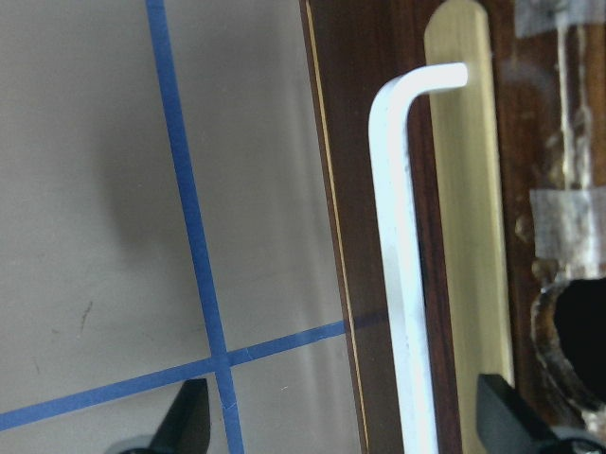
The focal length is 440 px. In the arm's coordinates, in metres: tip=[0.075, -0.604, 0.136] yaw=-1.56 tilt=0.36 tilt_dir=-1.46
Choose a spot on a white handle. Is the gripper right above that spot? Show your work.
White handle: at (388, 136)
Spot straight below the gripper: (253, 301)
Gap right in the picture ≈ 0.008 m
Gap up in the picture ≈ 0.088 m
Picture right, in the arm's axes = (cos(yaw), sin(yaw)) = (cos(-1.56), sin(-1.56)) = (0.011, -1.000)
Picture up, in the arm's axes = (-sin(yaw), cos(yaw)) = (1.000, 0.011)
Move = gap right × picture right + gap up × picture up = 0.008 × (0.011, -1.000) + 0.088 × (1.000, 0.011) = (0.088, -0.007) m
New position = tip + move = (0.075, -0.604) + (0.088, -0.007) = (0.163, -0.611) m
Length of the move = √(0.088² + (-0.007)²) = 0.088 m
Lined up (within 0.02 m)? 0.088 ≥ 0.02, so no
